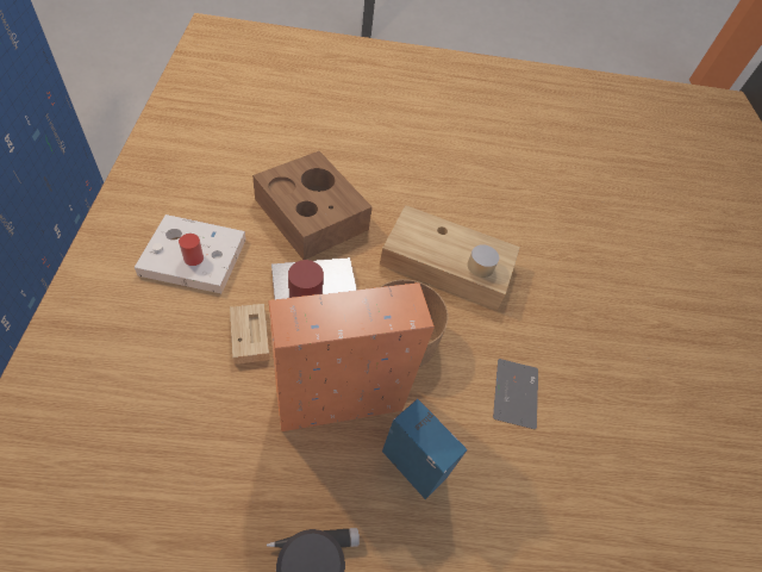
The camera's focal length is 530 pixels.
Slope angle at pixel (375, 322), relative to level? 0 degrees
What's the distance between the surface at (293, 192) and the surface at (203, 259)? 15.8 centimeters
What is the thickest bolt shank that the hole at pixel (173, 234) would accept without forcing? 2.1 centimeters
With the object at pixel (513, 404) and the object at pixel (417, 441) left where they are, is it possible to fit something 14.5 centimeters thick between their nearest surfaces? no
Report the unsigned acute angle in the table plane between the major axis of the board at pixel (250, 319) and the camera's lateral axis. 78 degrees
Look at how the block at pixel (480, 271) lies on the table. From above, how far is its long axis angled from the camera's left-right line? 22 degrees
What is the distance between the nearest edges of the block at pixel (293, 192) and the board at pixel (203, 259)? 5.0 centimeters
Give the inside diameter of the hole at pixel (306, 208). 3.1 centimeters
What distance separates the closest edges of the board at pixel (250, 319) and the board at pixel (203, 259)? 3.6 centimeters
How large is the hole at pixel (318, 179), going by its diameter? 5.0 centimeters
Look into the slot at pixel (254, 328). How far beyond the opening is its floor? 0.7 centimeters
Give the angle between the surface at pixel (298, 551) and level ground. 0 degrees
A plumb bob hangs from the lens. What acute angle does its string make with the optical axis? 37 degrees
